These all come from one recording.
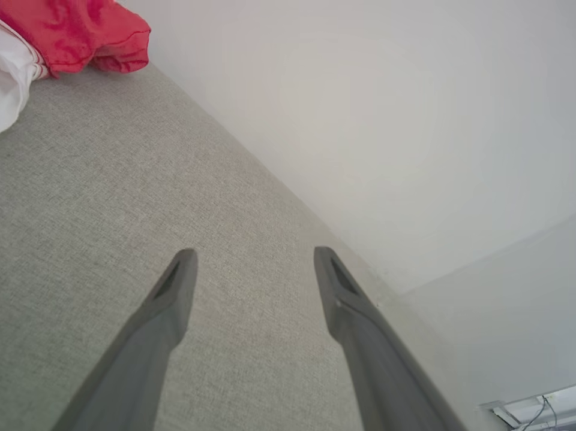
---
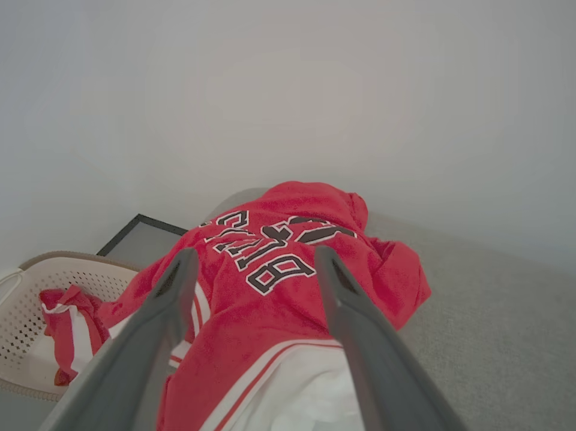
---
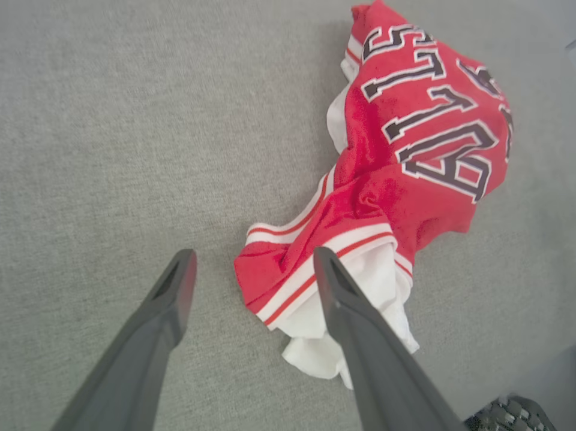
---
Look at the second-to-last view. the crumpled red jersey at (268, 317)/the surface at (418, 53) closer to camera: the crumpled red jersey at (268, 317)
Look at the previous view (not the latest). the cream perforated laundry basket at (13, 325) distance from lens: 18 inches
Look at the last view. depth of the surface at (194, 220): 7 inches
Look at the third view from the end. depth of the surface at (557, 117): 21 inches
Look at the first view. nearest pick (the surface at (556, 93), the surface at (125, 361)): the surface at (125, 361)
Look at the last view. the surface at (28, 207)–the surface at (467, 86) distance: 12 inches
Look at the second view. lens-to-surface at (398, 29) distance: 14 inches
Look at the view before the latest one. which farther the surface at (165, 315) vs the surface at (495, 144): the surface at (495, 144)
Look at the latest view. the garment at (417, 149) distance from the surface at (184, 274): 7 inches
